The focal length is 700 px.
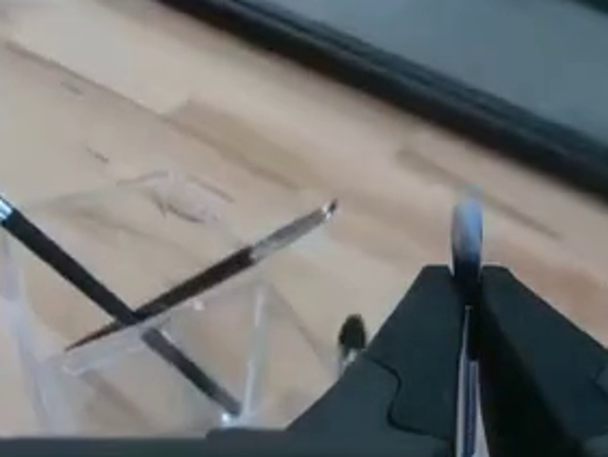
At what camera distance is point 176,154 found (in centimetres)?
37.6

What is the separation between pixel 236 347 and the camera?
0.975 feet

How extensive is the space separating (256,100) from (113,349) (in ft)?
0.598

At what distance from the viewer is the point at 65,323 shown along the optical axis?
297mm

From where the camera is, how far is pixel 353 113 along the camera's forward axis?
0.420m

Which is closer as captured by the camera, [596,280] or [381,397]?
[381,397]

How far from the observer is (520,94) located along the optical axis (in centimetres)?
206.2

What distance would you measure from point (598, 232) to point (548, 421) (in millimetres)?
334

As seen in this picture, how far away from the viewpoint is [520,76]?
213.7 cm

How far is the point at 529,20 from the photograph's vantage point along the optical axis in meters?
2.426

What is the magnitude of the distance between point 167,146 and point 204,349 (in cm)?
12.9

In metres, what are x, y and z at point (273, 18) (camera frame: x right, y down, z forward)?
(-0.019, -0.138, 0.459)

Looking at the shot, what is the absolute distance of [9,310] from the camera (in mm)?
299

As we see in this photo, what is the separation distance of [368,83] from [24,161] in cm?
19.8

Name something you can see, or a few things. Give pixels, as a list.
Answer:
- thin brush (468, 397)

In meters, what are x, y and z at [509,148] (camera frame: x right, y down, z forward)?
(0.122, -0.047, 0.405)

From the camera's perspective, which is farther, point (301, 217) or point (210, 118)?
point (210, 118)
